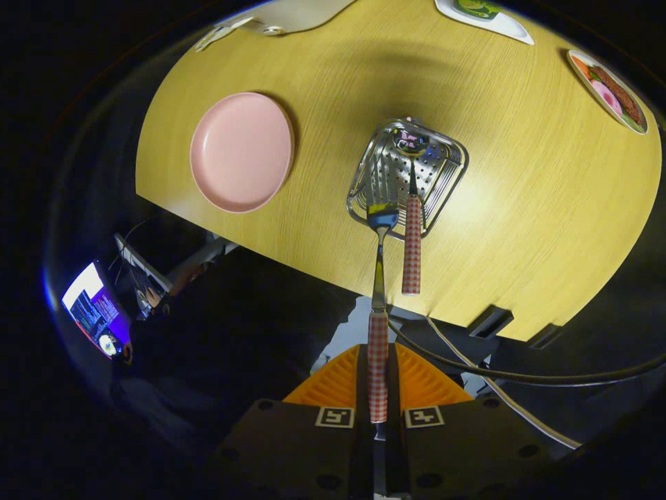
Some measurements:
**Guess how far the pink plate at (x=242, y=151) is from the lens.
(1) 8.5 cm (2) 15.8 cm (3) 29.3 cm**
(3)

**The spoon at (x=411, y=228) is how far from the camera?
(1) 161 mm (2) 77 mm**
(1)

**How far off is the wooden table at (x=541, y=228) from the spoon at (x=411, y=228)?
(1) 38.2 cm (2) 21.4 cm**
(2)

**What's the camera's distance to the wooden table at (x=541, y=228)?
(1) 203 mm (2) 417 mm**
(1)

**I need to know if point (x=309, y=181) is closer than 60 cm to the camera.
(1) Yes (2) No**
(1)

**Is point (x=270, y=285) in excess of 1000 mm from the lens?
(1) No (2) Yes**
(1)

